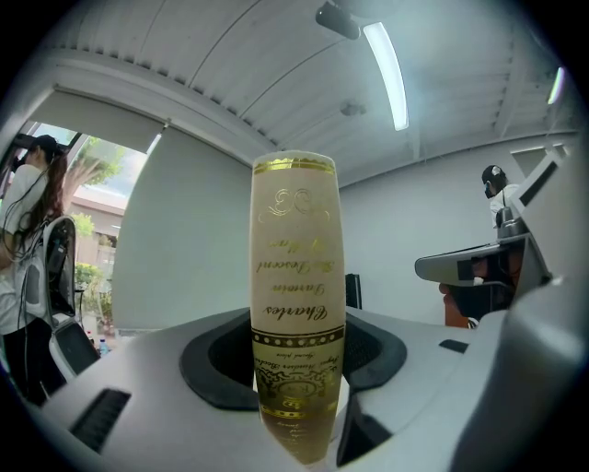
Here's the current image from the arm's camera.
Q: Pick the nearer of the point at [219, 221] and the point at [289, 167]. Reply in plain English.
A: Between the point at [219, 221] and the point at [289, 167], the lens is nearest to the point at [289, 167].
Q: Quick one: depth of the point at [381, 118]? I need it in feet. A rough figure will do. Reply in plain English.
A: The range from the camera to the point at [381, 118] is 4 feet.
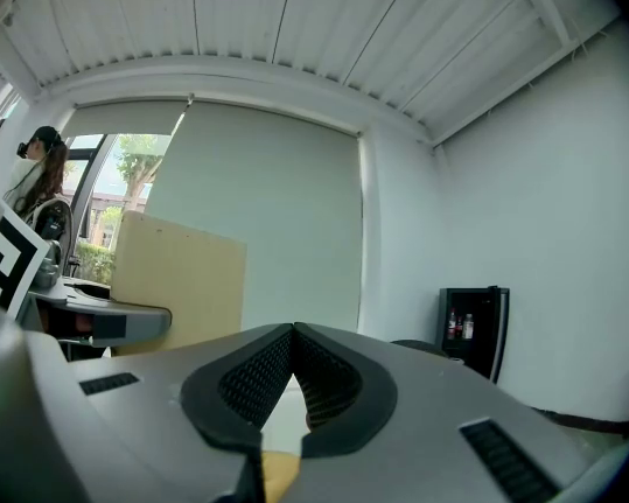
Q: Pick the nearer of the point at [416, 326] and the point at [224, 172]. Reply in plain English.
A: Between the point at [416, 326] and the point at [224, 172], the lens is nearest to the point at [224, 172].
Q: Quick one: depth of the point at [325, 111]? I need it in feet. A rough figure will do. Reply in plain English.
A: The range from the camera to the point at [325, 111] is 5 feet.
